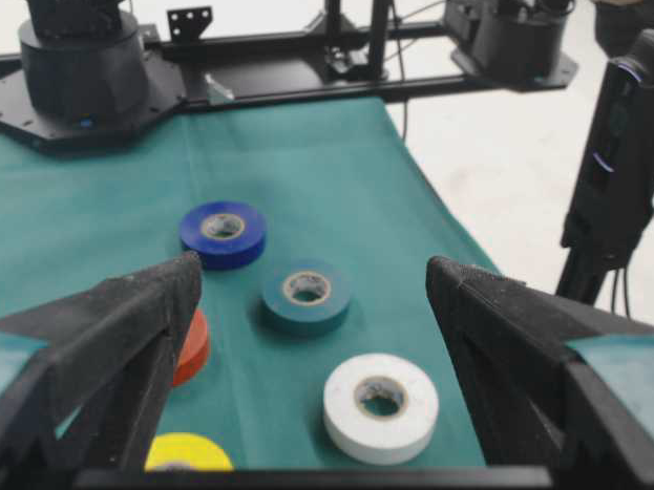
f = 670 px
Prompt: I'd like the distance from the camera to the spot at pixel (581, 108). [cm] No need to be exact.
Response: Depth: 258 cm.

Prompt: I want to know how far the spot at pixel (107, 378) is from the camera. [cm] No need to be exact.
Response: It's roughly 11 cm from the lens.

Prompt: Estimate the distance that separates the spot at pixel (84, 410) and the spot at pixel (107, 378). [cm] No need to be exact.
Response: My estimate is 3 cm.

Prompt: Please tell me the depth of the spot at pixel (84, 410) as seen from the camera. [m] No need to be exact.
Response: I'd say 0.13 m.

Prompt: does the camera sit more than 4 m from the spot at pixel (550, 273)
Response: No.

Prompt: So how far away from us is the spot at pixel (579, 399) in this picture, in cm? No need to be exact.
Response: About 10 cm.

